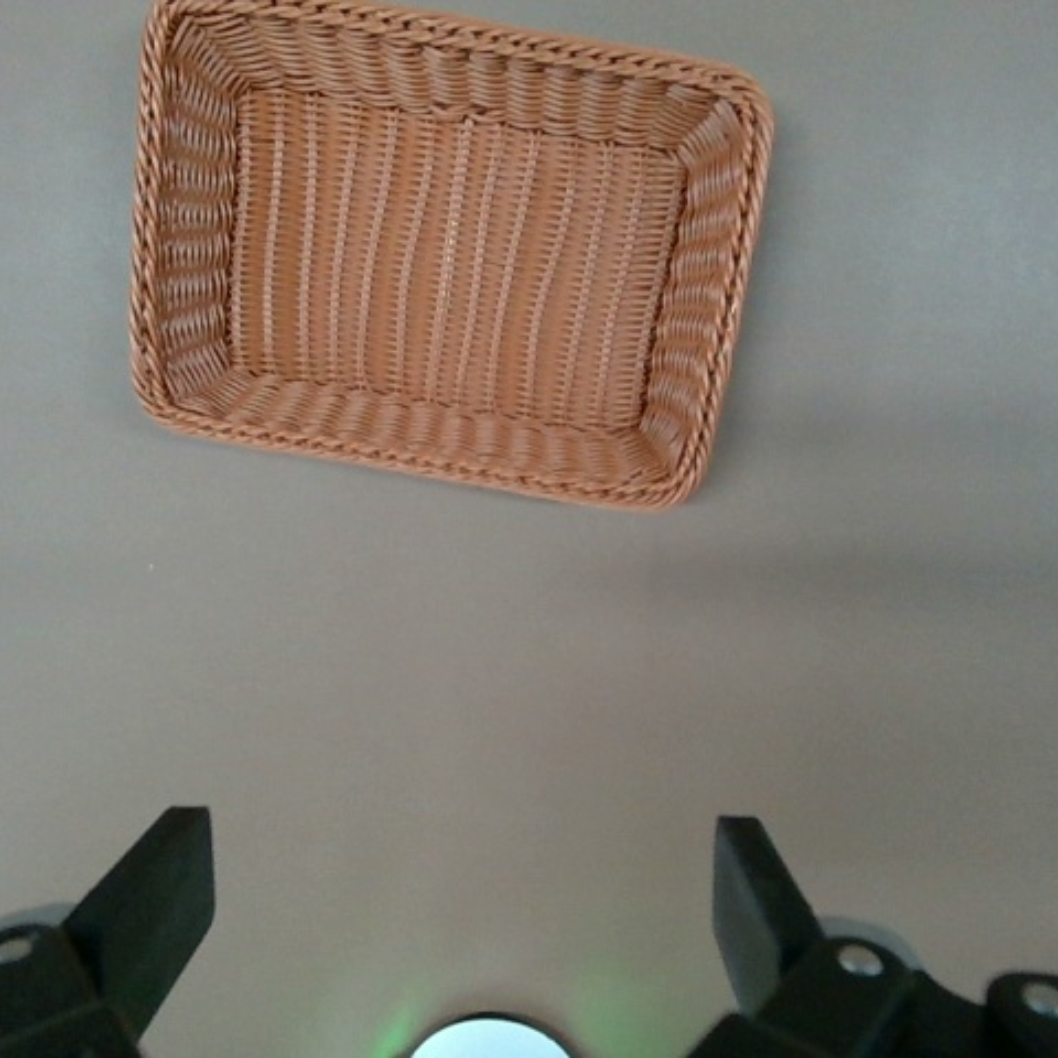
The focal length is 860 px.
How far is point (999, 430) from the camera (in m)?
0.541
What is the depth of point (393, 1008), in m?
0.658
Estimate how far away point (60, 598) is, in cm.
59.2
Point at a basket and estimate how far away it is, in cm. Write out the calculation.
Pixel: (446, 247)
Edges: (138, 196), (742, 298)
Size in pixels = √((742 - 138)² + (298 - 196)²) = 613 px
Real size ≈ 34.1 cm
Distance = focal length × real size / size in pixels = 860 × 34.1 / 613 = 47.8 cm
